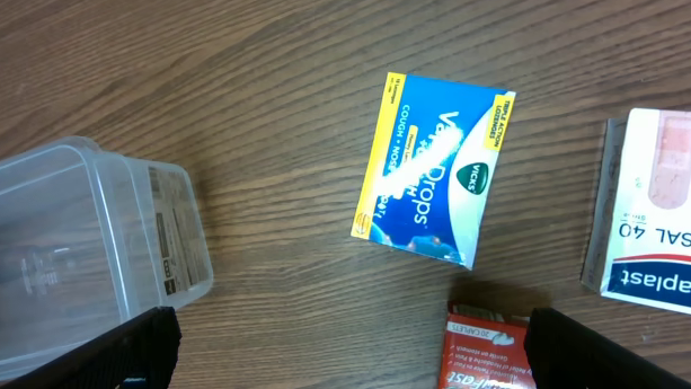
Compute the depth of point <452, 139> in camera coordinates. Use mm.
227
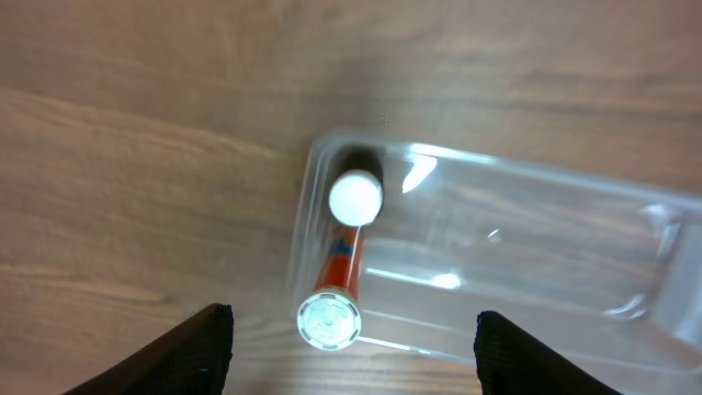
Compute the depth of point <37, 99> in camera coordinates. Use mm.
314
